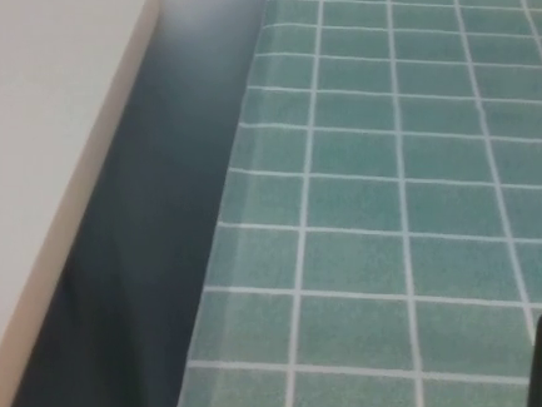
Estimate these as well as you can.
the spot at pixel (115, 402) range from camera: 103.3 cm
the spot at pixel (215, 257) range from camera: 36.5 cm
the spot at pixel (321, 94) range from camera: 48.2 cm
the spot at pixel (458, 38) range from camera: 54.5 cm
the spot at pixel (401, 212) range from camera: 39.2 cm
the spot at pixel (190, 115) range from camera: 72.6 cm
